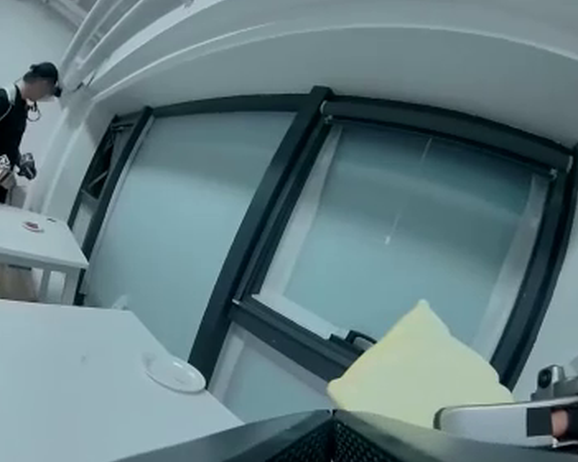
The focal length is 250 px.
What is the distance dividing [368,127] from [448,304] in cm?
65.1

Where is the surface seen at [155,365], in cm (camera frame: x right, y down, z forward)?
(-34.2, 31.5, 52.8)

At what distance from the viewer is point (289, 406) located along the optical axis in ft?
2.36

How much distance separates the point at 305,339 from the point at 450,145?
0.77 m

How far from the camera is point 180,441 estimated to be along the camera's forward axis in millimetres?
339

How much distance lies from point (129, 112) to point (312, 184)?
229.1 centimetres

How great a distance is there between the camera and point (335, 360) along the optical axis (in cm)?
62.8

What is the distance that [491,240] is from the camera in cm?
57.0

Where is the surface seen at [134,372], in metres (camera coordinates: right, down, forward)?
(-0.372, 0.306, 0.478)

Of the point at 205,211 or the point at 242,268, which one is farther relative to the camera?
the point at 205,211

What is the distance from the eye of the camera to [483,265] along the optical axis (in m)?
0.56

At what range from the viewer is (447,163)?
0.70m

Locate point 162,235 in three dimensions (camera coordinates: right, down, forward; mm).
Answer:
(-700, 9, 1342)

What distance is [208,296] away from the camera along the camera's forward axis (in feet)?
3.39

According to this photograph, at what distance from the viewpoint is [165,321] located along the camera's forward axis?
3.752 feet

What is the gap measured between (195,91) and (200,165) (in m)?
0.48

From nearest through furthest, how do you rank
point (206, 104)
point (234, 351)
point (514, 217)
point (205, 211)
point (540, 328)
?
point (540, 328)
point (514, 217)
point (234, 351)
point (205, 211)
point (206, 104)

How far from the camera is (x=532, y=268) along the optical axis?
45.6 cm

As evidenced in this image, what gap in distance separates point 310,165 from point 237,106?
0.66m

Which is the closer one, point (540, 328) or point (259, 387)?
point (540, 328)

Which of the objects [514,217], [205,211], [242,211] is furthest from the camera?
[205,211]

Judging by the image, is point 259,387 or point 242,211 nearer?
point 259,387

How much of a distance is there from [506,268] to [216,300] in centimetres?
92.8
